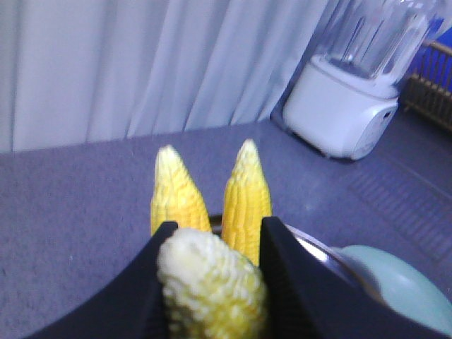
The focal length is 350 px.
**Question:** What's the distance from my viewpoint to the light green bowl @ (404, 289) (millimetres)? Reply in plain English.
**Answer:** Roughly 519mm.

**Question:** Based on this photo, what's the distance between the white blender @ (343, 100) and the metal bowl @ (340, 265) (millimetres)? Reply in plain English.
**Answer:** I get 488mm.

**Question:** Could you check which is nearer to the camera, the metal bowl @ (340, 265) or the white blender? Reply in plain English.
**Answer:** Pretty sure it's the metal bowl.

